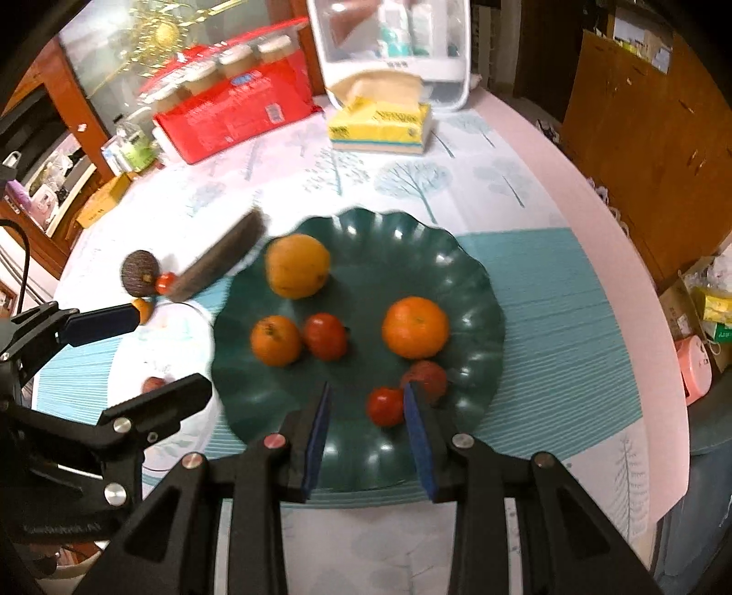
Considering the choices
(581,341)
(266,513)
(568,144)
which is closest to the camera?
(266,513)

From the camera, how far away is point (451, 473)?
2.58 inches

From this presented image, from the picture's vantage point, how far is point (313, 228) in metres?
0.257

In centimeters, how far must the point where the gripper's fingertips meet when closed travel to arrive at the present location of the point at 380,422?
6.0

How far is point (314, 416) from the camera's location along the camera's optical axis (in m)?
0.094

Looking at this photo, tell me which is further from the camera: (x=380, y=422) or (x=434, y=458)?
(x=380, y=422)

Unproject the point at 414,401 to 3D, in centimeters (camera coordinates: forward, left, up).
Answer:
(9.9, -1.7, -3.2)

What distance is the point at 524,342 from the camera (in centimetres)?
20.9

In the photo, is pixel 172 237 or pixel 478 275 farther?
pixel 172 237

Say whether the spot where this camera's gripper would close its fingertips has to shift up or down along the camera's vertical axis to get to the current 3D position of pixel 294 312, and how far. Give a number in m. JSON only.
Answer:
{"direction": "up", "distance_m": 0.038}

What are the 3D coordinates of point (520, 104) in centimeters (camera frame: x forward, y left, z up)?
(182.0, -148.4, 203.1)

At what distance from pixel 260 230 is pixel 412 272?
18.1 centimetres

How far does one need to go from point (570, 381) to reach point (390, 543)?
19.4 cm

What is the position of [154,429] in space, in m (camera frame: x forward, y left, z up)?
(0.077, 0.082, -0.044)

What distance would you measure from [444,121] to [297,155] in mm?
253

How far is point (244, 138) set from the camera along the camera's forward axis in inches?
16.59

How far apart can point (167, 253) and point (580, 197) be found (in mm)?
583

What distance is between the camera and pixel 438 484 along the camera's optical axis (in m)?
0.062

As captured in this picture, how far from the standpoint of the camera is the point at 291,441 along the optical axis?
81 mm

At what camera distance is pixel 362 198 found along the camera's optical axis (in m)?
0.303

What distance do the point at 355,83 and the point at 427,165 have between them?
0.154 meters

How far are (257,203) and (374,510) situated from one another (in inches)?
14.24

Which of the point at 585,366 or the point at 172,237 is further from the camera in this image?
the point at 172,237

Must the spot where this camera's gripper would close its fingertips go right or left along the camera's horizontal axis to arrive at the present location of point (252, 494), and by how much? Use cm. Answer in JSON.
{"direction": "left", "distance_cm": 2.9}

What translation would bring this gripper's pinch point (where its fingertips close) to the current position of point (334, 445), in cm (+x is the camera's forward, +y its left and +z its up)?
(5.5, 2.5, -5.7)

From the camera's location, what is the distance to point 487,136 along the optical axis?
0.349m

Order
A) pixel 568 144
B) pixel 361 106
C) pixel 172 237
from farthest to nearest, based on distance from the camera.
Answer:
pixel 568 144, pixel 172 237, pixel 361 106
